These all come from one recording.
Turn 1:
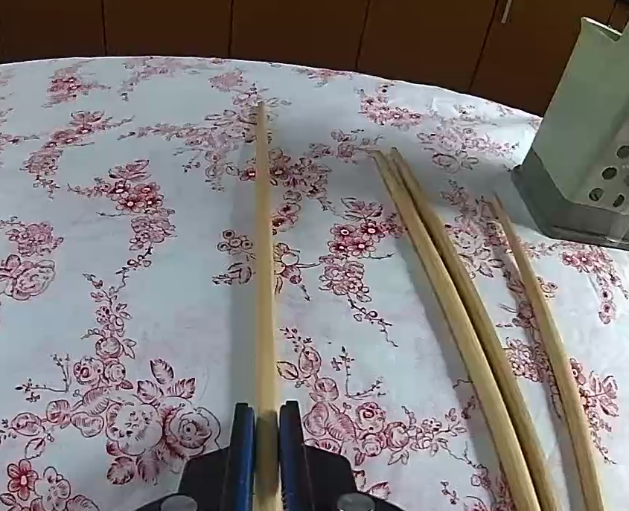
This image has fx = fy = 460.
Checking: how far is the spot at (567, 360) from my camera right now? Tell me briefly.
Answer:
I'd estimate 6.2 inches.
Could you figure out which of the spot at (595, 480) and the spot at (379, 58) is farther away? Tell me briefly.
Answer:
The spot at (379, 58) is more distant.
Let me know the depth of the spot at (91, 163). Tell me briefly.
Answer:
Estimated at 7.7 inches.
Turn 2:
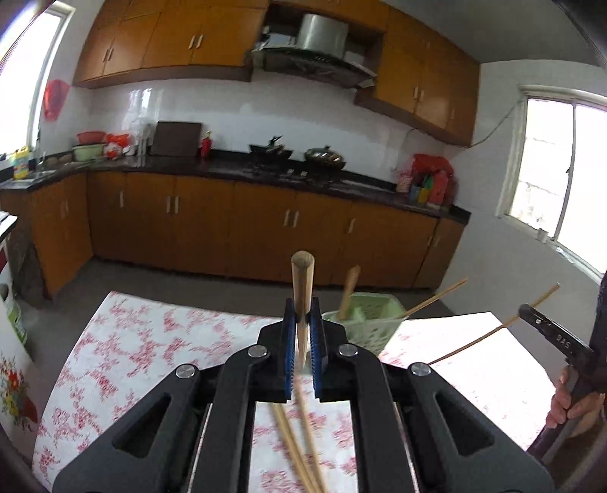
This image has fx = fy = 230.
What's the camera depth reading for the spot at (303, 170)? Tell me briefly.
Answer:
I'd estimate 64.0 inches.
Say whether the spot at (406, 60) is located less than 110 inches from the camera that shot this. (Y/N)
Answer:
Y
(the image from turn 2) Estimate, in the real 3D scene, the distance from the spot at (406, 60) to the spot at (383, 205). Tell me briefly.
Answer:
Roughly 48.1 inches.
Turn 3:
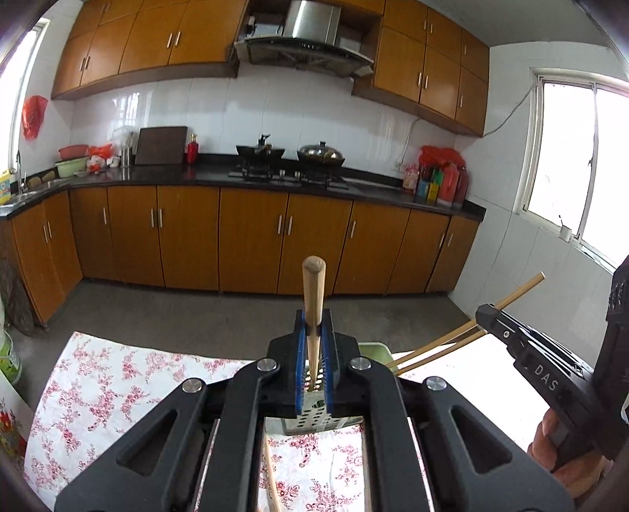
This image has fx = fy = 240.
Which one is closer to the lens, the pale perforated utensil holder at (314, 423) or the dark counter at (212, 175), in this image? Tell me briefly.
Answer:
The pale perforated utensil holder is closer.
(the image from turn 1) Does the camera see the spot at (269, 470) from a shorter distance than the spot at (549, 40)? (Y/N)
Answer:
Y
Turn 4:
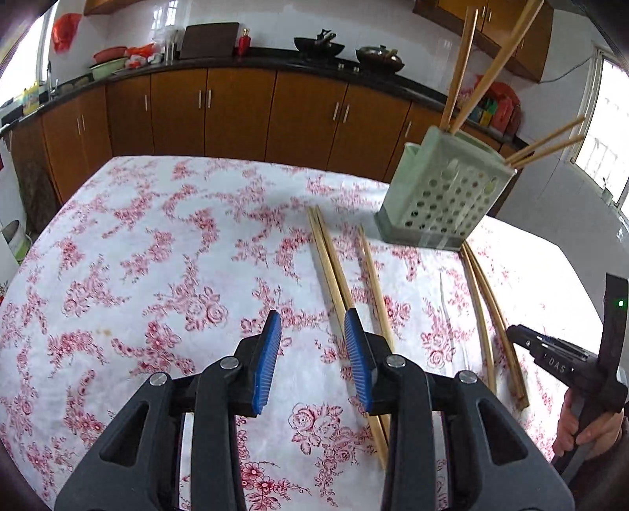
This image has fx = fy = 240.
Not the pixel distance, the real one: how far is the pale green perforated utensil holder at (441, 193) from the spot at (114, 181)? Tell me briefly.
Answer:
Roughly 16.8 inches in a straight line.
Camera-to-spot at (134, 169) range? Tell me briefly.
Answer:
That's 11.0 inches.
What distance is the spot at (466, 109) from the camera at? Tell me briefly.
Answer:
5.4 inches from the camera.
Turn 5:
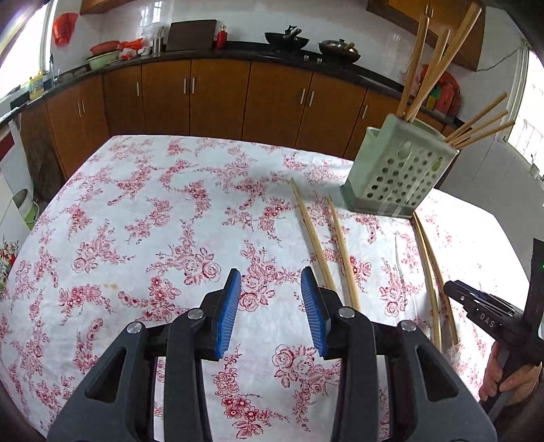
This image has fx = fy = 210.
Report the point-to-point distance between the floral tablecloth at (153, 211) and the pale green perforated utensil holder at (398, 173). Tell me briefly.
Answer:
About 11.8 inches, straight-line.
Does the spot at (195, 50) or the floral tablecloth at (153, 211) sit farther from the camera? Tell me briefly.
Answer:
That's the spot at (195, 50).
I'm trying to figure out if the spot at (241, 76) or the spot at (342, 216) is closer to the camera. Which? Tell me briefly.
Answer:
Going with the spot at (342, 216).
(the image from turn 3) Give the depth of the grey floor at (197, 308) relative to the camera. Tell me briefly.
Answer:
It's about 53.7 inches away.
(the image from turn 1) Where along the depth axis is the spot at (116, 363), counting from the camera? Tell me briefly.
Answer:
Approximately 5.1 inches.
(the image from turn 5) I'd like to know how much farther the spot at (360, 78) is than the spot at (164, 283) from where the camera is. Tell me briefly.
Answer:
The spot at (360, 78) is farther by 34.2 inches.
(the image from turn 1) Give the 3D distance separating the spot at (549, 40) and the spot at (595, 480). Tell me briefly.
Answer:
They're about 58.7 inches apart.
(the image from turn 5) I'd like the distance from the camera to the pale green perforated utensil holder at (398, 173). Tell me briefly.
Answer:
Roughly 8.9 inches.
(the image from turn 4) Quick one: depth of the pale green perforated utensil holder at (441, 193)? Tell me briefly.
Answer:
I'd say 8.8 inches.
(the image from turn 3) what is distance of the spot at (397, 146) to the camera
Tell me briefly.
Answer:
Roughly 71.8 inches.
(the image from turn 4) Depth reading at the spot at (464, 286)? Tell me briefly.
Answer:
Somewhere near 9.7 inches.
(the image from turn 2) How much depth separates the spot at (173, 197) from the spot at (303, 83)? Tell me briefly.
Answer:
Just about 12.6 inches.
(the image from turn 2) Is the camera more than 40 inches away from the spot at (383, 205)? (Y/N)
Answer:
Y
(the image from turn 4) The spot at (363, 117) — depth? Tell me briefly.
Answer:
Somewhere near 46.3 inches.
